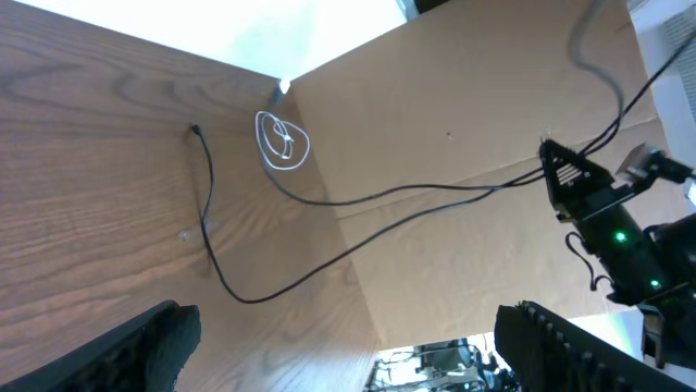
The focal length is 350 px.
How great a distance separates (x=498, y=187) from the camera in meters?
0.851

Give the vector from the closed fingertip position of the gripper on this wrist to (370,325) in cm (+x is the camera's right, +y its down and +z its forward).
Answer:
(5.7, 33.1, 90.5)

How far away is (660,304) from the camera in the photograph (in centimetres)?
36.6

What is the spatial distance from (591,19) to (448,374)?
2551 mm

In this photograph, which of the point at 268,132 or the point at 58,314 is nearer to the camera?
the point at 58,314

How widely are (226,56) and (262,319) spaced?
51.3 centimetres

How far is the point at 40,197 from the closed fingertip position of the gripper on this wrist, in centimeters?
40.6

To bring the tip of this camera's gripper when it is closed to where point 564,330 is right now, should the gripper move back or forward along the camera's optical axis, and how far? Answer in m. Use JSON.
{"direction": "back", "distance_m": 0.018}

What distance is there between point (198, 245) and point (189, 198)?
73 mm

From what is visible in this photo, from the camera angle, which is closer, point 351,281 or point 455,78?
point 455,78

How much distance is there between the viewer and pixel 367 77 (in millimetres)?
904

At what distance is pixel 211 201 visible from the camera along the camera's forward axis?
574 mm

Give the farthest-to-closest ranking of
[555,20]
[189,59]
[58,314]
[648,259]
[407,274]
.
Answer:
[407,274] > [555,20] > [189,59] > [648,259] > [58,314]

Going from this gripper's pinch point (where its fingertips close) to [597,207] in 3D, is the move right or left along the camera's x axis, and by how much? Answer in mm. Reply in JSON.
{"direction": "right", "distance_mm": 276}

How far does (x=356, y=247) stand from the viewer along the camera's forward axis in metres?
1.002

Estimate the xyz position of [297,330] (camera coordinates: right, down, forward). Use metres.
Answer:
(-0.103, 0.259, 0.681)

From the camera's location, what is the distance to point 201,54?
66.5 centimetres

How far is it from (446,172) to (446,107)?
15.9cm

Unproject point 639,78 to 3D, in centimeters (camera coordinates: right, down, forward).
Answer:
(60.3, -24.4, 72.8)

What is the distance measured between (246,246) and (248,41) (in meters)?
0.397

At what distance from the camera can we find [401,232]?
95.1 centimetres

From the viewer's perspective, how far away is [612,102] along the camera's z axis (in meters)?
0.750

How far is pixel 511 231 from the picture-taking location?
86.0 cm

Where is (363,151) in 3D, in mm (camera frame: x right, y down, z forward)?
(35, -118, 943)

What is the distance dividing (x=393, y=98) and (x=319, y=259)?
1.444ft

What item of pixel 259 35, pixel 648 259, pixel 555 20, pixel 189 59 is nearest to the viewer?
pixel 648 259

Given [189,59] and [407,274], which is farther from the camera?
[407,274]
